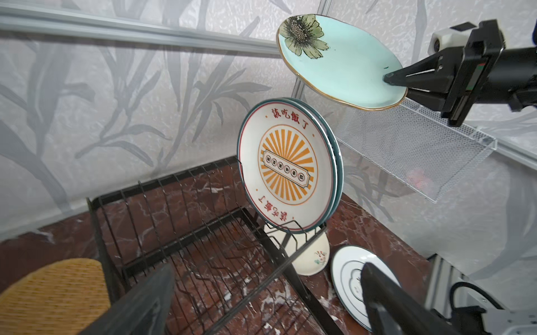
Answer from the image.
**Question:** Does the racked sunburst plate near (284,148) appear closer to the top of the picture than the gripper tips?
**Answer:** yes

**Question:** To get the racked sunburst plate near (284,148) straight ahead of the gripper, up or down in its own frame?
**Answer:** down

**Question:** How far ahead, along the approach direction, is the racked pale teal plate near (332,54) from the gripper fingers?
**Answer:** around 10.7 in

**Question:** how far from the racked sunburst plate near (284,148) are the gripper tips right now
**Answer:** around 8.7 in

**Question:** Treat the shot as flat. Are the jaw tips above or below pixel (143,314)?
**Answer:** above

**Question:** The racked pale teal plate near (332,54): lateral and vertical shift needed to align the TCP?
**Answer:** right 4.0 in, up 4.0 in

